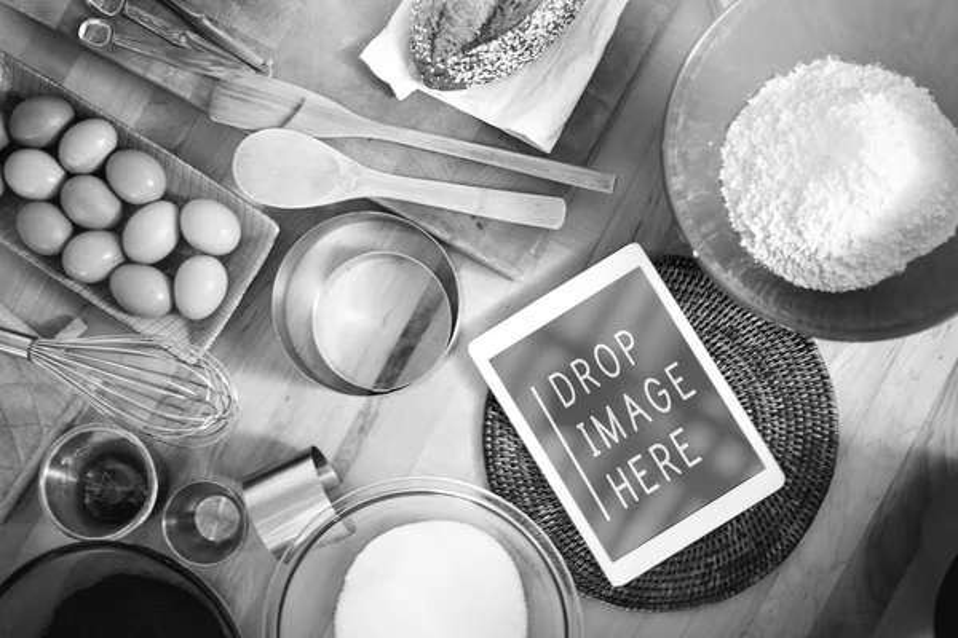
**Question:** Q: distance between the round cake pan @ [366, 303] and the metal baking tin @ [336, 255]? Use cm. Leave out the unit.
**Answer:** 4.8

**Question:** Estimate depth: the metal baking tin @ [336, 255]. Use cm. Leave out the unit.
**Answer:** 106.6

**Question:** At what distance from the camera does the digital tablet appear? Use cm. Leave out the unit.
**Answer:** 105.0

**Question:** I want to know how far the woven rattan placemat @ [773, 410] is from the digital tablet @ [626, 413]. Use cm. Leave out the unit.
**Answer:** 12.0

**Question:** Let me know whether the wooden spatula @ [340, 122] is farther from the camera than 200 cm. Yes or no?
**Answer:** no

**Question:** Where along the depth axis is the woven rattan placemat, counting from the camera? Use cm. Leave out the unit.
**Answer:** 103.7

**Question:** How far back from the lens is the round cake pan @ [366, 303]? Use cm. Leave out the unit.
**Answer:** 107.1

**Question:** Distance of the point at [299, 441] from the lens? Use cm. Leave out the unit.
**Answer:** 106.9

